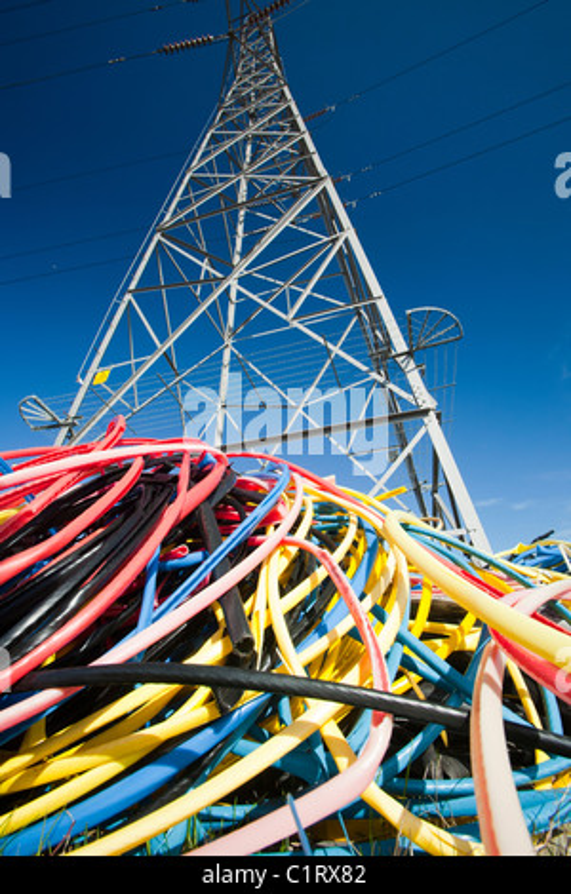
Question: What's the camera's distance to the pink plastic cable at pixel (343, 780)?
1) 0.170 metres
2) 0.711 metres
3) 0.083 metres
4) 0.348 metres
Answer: 2)

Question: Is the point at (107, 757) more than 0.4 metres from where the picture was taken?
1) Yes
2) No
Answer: 1)

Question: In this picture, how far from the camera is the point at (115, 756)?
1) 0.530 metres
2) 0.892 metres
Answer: 2)

